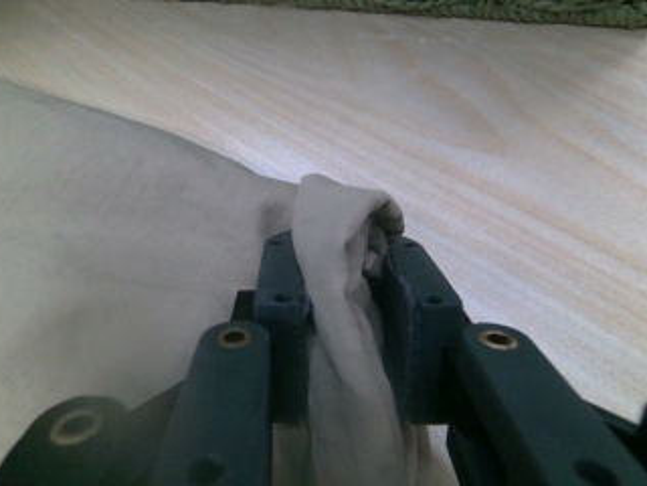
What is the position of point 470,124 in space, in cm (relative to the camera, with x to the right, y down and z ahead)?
(4.7, -3.8, 14.2)

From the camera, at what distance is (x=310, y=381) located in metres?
0.08

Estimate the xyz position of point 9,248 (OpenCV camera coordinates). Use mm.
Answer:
(-101, 2, 135)

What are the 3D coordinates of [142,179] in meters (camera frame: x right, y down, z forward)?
(-0.058, -0.020, 0.138)

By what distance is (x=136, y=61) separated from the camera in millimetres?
170

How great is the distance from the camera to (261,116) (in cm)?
15.2

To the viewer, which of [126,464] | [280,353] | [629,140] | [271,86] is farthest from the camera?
[271,86]

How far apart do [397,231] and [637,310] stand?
6.4cm

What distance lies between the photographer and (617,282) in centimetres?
11.8

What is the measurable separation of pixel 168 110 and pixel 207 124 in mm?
17

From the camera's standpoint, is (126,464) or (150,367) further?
(150,367)

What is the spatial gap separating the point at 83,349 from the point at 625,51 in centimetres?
18.8

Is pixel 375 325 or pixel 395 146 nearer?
pixel 375 325

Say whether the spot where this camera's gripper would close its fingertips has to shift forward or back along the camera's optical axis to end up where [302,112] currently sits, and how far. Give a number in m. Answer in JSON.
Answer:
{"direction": "forward", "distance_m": 0.038}

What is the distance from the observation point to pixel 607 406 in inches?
4.20

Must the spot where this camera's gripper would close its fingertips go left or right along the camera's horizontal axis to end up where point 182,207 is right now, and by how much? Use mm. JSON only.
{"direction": "left", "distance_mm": 45}

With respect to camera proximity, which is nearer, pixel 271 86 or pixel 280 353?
pixel 280 353

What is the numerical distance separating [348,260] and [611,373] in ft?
0.24

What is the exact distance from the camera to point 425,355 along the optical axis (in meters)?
0.08

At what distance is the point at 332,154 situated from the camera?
14.3 centimetres

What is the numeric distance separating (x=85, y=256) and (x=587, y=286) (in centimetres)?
14.1

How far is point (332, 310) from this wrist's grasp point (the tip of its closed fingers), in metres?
0.03

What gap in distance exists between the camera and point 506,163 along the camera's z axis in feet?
0.45

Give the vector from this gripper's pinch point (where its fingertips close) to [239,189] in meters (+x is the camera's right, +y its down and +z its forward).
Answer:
(-0.028, -0.022, 0.016)

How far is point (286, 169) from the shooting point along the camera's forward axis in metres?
0.14

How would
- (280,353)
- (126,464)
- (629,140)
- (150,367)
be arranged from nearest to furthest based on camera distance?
(126,464) < (280,353) < (150,367) < (629,140)
